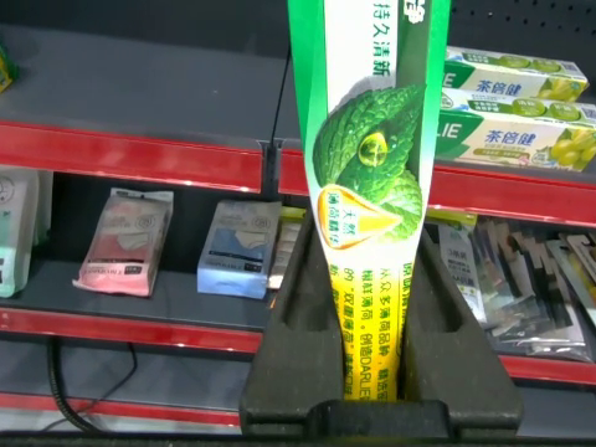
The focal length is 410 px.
From where the picture was taken, the spot at pixel (160, 327) is about 688mm away.
The image puts the spot at pixel (77, 358) at a depth of 1026mm.
In this image, the depth of the spot at pixel (472, 102) is roughly 330mm.
